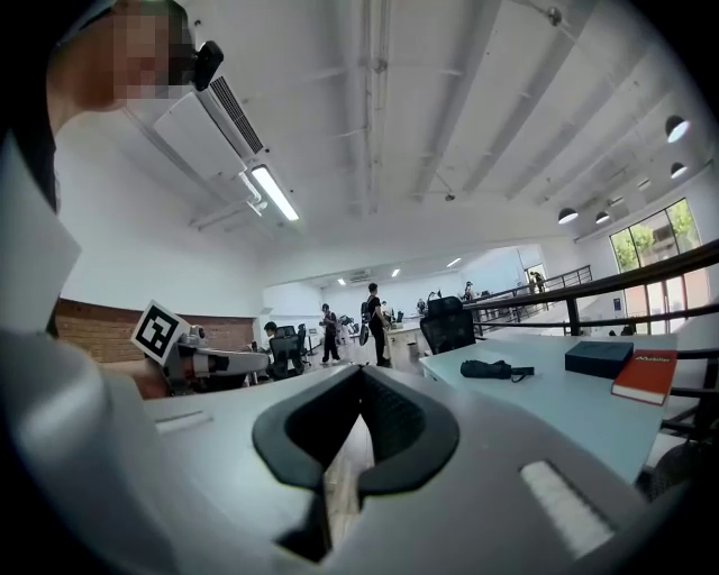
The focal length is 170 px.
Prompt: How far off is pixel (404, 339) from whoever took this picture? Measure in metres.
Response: Roughly 3.80 meters.

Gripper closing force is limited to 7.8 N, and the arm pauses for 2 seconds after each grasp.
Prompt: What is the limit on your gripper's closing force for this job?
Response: My gripper's closing force is limited to 7.8 N.

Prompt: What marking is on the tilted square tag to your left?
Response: It has a black-and-white blocky fiducial pattern with a white border.

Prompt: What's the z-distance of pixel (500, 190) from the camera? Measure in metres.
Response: Roughly 3.56 meters.

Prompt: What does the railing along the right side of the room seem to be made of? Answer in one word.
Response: Metal

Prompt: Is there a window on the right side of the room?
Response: Yes, there is.

